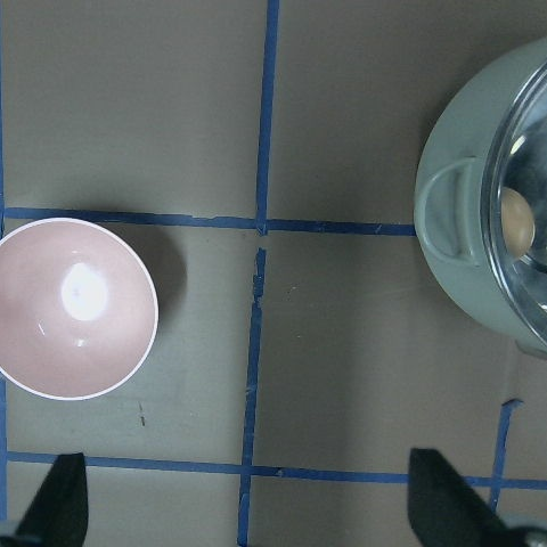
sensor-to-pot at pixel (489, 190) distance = 337mm
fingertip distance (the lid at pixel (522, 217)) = 339mm
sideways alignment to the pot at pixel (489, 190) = 169mm to the right
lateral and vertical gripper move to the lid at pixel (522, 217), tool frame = 223mm to the right; 74mm up
